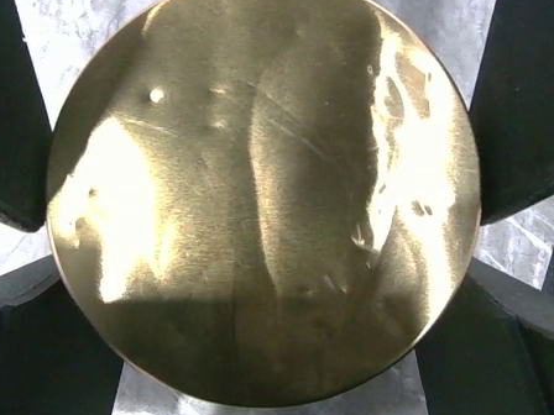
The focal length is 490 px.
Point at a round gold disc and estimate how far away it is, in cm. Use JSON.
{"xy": [262, 184], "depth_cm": 8.8}
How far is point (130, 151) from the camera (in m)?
0.089
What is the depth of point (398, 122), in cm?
9.0
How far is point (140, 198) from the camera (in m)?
0.087
